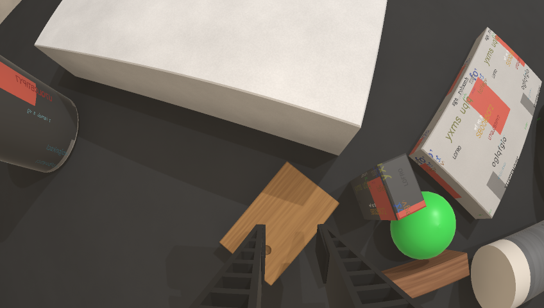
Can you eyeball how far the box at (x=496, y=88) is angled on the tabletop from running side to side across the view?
Roughly 49°.
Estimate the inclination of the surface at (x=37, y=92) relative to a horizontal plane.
Roughly 90°.
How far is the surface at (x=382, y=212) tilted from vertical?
Roughly 0°.
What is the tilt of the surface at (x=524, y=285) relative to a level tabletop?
Roughly 4°.
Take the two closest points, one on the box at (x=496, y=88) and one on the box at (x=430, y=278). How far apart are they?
Roughly 34 mm.
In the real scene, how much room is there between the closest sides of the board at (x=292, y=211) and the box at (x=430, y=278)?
Roughly 51 mm.
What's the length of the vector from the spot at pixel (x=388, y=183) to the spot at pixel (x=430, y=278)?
Roughly 76 mm.
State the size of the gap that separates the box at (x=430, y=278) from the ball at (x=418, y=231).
Roughly 5 mm.
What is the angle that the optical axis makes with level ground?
Roughly 77°.
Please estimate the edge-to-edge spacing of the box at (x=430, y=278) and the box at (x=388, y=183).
Roughly 38 mm.
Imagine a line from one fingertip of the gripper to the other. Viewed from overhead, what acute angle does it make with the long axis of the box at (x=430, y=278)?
Roughly 11°.
